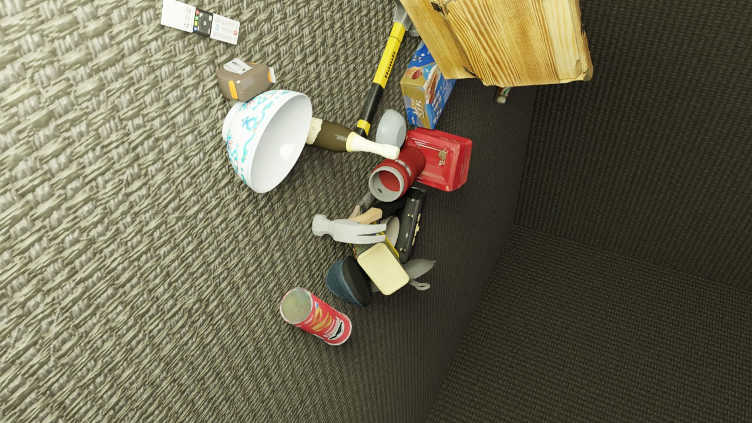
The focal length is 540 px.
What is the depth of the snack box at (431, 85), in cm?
130.3
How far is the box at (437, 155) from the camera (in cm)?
134.4
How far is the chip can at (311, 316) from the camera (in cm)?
108.6
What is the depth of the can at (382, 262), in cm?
117.3
